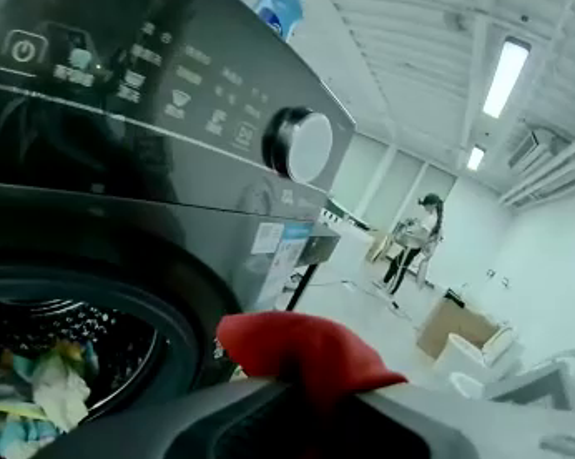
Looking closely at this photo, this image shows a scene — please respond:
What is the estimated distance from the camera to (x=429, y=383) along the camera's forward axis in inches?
64.27

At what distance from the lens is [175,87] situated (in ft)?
0.38

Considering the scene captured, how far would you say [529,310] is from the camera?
66.20 inches

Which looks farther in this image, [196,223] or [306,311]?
[306,311]

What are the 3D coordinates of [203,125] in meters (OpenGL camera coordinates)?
(-0.050, 0.061, -0.140)

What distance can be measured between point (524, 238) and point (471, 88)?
92.45 inches

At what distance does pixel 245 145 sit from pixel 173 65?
71 mm

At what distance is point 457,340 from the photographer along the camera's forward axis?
1.77 meters

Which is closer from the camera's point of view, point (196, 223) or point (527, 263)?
point (196, 223)

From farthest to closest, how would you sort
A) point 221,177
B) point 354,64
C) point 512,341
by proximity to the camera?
1. point 354,64
2. point 512,341
3. point 221,177

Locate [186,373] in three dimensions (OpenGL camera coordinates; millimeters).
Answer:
(-129, -178, -275)

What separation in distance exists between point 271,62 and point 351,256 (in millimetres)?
3208

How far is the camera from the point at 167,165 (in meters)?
0.14

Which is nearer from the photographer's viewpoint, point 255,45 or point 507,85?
point 255,45

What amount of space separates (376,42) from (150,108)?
11.013ft

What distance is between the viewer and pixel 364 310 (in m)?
2.45

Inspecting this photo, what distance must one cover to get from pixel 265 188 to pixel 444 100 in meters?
3.72

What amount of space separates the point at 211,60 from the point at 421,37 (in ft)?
9.61

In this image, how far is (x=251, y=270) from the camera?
0.24m

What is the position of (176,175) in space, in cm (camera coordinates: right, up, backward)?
(-6.6, 3.2, -14.3)

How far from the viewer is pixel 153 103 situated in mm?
113

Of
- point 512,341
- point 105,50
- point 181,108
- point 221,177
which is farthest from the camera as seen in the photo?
point 512,341

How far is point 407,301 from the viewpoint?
3.23 m
